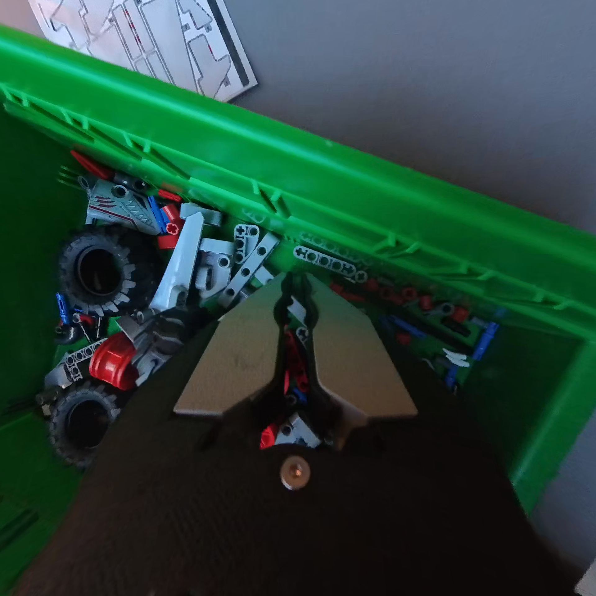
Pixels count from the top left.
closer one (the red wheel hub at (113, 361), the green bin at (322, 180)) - the green bin
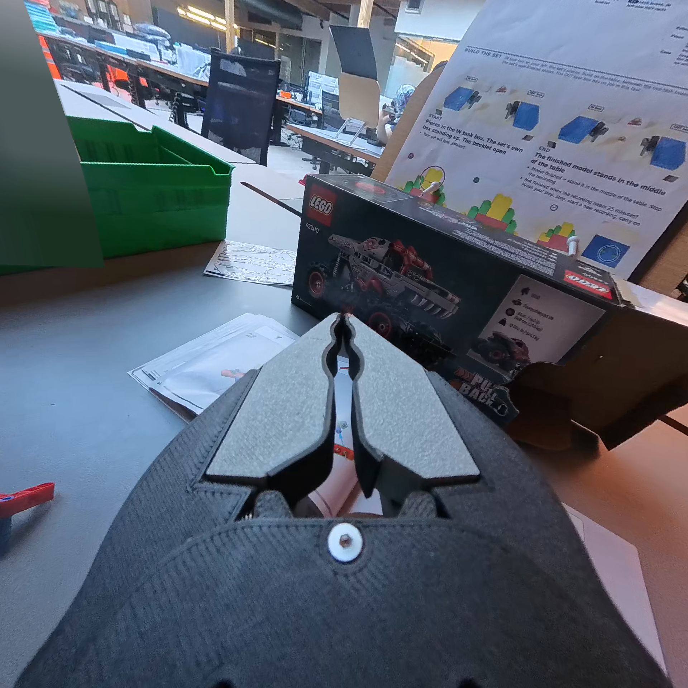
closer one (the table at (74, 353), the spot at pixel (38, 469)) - the spot at pixel (38, 469)
